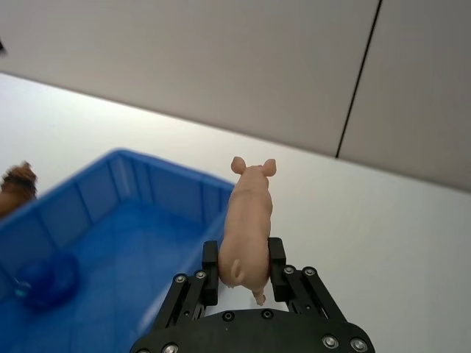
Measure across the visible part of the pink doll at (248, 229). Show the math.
Physical size ≈ 2.7 cm
Endpoints: (224, 228), (270, 231)
Size in pixels = √((270 − 224)² + (231 − 228)²) = 46 px
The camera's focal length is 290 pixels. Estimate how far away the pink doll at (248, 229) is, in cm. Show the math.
Depth = focal length × physical size ÷ size in pixels = 290 × 2.7 ÷ 46 = 17.0 cm
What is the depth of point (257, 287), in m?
0.158
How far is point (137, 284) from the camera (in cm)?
28.7
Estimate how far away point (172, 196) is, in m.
0.350
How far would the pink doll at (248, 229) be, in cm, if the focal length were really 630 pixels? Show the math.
Depth = focal length × physical size ÷ size in pixels = 630 × 2.7 ÷ 46 = 37.0 cm
